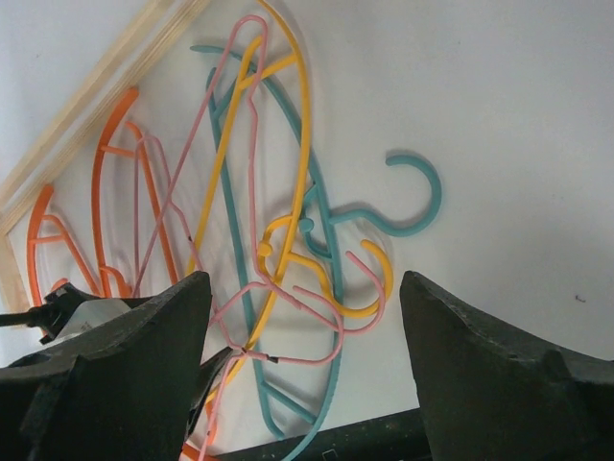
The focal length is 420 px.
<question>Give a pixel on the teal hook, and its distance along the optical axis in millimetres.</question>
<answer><436, 193>, 288 millimetres</answer>
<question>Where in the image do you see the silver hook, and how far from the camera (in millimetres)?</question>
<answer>The camera can't see the silver hook from here.</answer>
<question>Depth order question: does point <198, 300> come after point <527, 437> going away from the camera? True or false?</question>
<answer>true</answer>
